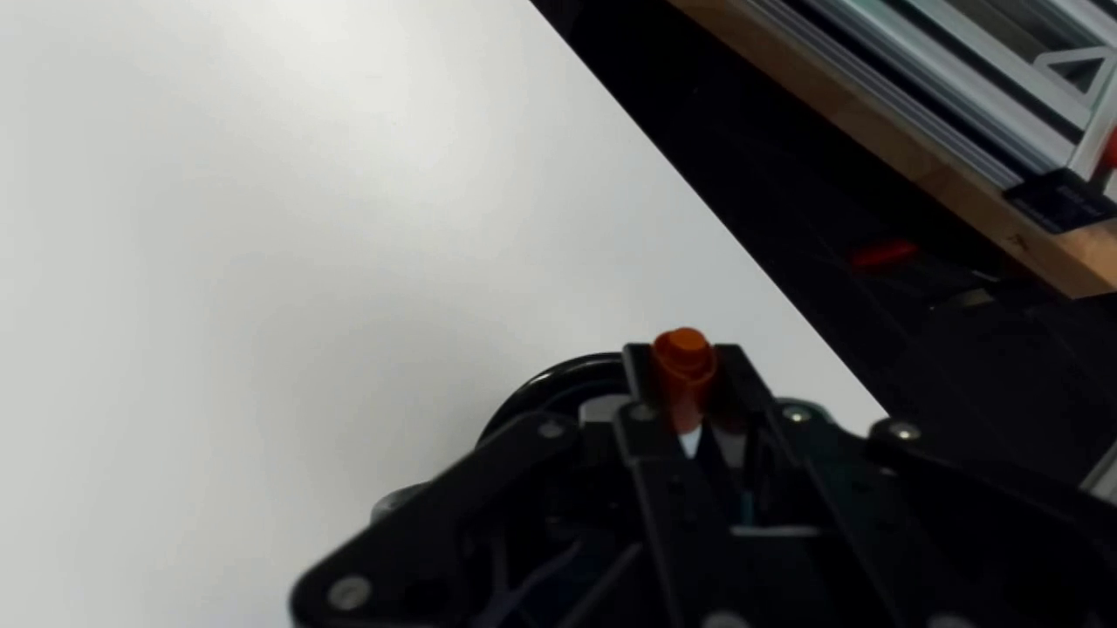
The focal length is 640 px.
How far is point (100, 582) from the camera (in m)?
0.255
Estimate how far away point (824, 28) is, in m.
0.326
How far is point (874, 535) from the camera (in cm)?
8.6
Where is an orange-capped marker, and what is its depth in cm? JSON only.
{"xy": [684, 354], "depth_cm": 15.5}
